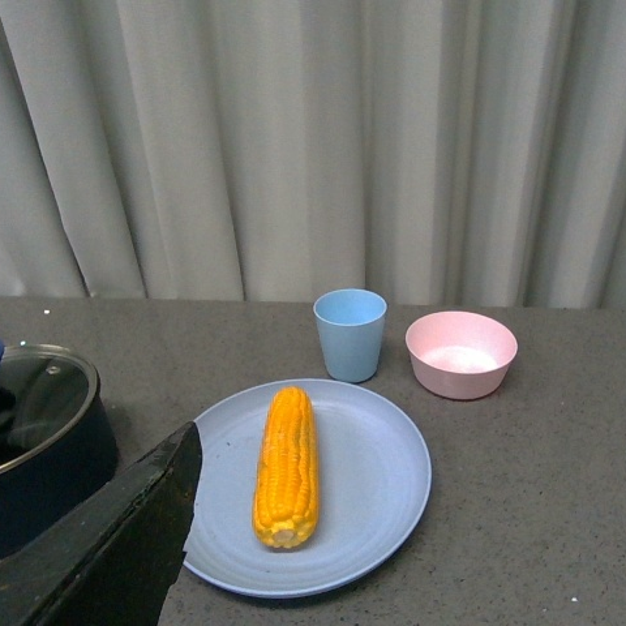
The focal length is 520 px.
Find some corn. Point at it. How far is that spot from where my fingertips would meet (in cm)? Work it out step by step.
Where the fingertips would meet: at (402, 436), depth ~ 10.0 cm
Corn: at (284, 514), depth ~ 36.9 cm
Forward = object depth - fingertip depth = 36.9 - 10.0 = 26.9 cm
Right of the fingertips ~ -6.3 cm
Down from the fingertips ~ 11.7 cm
Distance = sqrt(forward**2 + right**2 + down**2) = sqrt(26.9**2 + (-6.3)**2 + 11.7**2) = 30.0 cm
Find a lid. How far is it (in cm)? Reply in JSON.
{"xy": [43, 390], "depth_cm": 46.7}
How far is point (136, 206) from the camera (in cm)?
69.0
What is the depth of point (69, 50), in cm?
57.7
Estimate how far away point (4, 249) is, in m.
0.710
